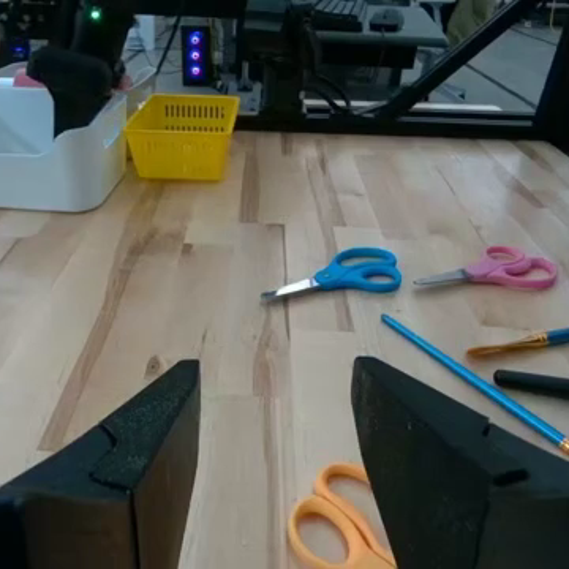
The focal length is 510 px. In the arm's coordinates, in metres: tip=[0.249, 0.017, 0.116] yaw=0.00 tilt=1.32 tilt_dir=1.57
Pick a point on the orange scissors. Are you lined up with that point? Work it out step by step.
Orange scissors: pixel (335, 514)
Going straight down, the gripper lands: below the picture
Gap right in the picture ≈ 0.036 m
Gap up in the picture ≈ 0.053 m
Picture right, in the arm's axes = (cos(yaw), sin(yaw)) = (cos(0.00), sin(0.00)) = (1.000, 0.000)
Picture up, in the arm's axes = (-sin(yaw), cos(yaw)) = (0.000, 1.000)
Move = gap right · picture right + gap up · picture up = 0.036 · (1.000, 0.000) + 0.053 · (0.000, 1.000) = (0.036, 0.053) m
New position = tip + move = (0.249, 0.017) + (0.036, 0.053) = (0.285, 0.070) m
Length of the move = √(0.036² + 0.053²) = 0.064 m
Lined up (within 0.02 m)? 0.064 ≥ 0.02, so no
